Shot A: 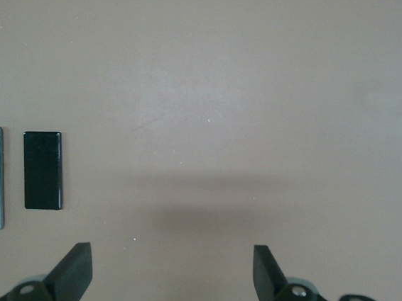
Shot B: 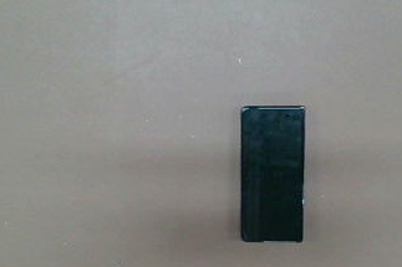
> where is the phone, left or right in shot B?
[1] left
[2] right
2
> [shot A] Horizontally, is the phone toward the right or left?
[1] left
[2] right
1
